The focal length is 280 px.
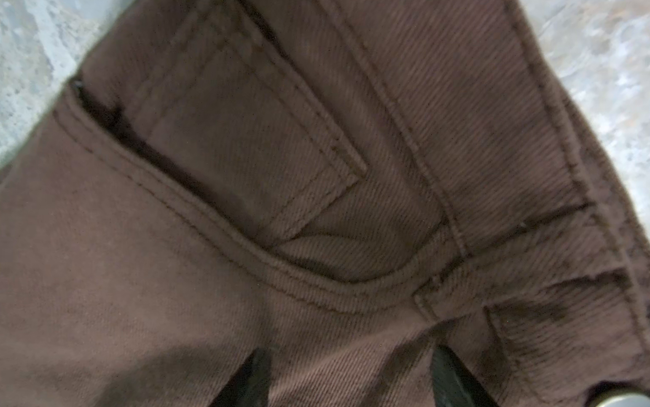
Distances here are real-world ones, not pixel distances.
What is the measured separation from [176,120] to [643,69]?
13.1cm

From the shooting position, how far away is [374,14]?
0.236 feet

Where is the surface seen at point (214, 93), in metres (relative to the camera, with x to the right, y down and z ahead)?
(-0.033, -0.031, 0.089)

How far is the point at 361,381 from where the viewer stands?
10.0cm

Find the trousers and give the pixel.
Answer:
(109, 280)

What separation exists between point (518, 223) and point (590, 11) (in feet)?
0.18

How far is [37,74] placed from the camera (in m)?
0.11

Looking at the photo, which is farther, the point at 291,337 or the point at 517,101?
the point at 291,337

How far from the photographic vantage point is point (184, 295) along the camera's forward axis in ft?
0.35

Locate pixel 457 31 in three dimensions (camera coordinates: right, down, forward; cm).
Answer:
(3.4, -4.1, 6.9)

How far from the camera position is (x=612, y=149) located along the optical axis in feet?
0.24

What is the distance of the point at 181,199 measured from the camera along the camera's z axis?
0.317 feet

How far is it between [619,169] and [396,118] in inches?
2.54

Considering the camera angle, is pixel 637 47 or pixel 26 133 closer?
pixel 637 47

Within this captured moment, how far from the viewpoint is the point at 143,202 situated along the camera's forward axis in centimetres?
10.0

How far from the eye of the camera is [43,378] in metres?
0.13

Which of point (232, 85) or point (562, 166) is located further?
point (232, 85)

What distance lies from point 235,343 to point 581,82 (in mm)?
132
